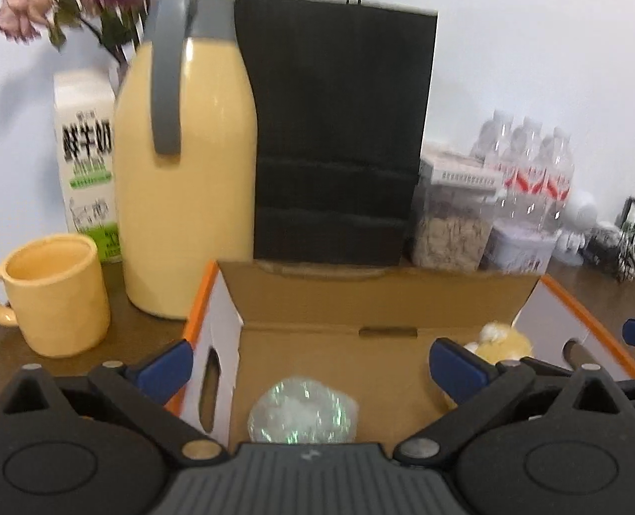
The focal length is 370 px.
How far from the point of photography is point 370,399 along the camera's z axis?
0.27 metres

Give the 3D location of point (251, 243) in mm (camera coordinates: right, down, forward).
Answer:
(-65, -14, 368)

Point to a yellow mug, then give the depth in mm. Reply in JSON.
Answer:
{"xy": [58, 296], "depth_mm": 241}

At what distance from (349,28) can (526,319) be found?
0.38 m

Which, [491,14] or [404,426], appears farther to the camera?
[491,14]

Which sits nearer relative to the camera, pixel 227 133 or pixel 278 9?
pixel 227 133

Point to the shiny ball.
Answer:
[302, 418]

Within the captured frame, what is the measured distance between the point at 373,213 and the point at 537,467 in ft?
1.38

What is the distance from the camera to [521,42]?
18.14 inches

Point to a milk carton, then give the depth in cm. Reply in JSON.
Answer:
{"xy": [85, 161], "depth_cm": 34.7}

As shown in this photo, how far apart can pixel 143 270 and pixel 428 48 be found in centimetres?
38.4

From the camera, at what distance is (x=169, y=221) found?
292 millimetres

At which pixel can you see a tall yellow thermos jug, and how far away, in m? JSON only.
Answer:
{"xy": [187, 176], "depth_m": 0.280}

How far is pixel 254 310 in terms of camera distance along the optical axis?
1.076ft

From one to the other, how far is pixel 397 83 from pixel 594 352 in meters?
0.35

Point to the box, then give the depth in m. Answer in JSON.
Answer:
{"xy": [379, 301], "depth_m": 0.334}

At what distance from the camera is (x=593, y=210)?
52.6cm

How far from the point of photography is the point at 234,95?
284 mm

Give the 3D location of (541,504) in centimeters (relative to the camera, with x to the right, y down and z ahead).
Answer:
(3.5, 3.9, 4.0)

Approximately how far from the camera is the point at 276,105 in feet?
1.32

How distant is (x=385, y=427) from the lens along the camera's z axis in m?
0.25

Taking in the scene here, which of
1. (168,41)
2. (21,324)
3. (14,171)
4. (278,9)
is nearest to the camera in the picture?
(168,41)
